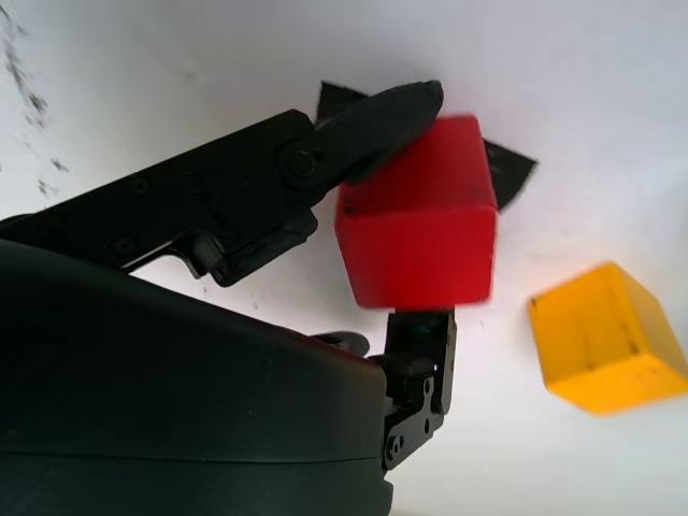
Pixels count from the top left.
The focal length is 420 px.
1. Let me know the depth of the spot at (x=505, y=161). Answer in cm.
Roughly 16 centimeters.
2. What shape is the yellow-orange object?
It is shaped like a cube.
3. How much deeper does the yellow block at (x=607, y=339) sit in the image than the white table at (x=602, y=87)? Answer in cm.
Roughly 4 centimeters.
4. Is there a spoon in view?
No, there isn't.
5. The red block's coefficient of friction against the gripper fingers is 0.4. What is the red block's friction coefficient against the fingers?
The red block's friction coefficient against the fingers is 0.4.
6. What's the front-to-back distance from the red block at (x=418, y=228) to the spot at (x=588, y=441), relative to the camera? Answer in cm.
Roughly 26 centimeters.
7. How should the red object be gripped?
Grip it squarely on two opposite faces so it doesn't twist or slip.
